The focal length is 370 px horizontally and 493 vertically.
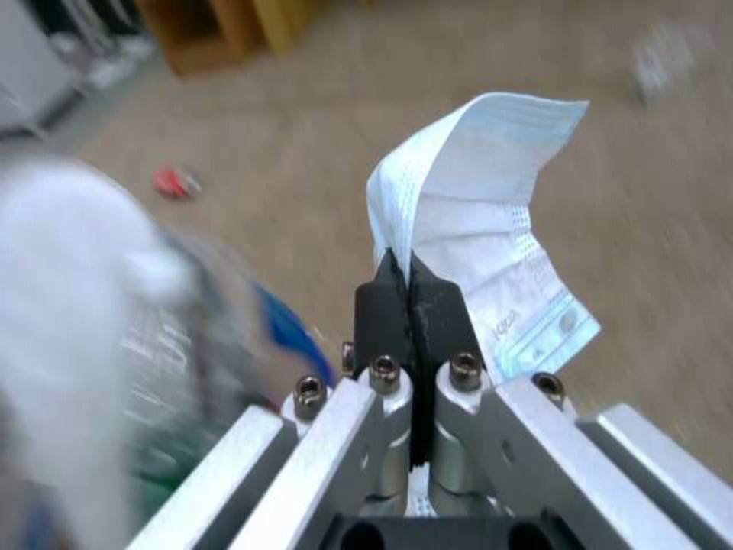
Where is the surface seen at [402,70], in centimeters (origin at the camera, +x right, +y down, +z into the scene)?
(10.2, -45.5, 112.2)

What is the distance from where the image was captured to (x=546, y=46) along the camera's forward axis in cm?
96.8

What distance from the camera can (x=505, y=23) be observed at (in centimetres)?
109.8

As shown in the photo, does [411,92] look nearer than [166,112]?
Yes

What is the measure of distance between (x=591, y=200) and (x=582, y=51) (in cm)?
41.1

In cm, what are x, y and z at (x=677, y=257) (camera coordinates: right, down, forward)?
(46.8, -1.7, 56.4)

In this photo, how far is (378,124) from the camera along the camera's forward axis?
100.0 centimetres

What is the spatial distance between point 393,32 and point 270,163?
0.577 metres

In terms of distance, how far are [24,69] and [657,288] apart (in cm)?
253.4

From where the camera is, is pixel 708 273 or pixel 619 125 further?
pixel 619 125

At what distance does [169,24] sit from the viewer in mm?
1542

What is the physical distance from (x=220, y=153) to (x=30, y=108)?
135.4cm

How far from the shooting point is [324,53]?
1.364 m

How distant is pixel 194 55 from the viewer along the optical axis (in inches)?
62.04

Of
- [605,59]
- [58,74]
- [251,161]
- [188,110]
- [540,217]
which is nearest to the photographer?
[540,217]

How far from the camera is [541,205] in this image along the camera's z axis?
2.268 ft

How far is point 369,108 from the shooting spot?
41.87 inches
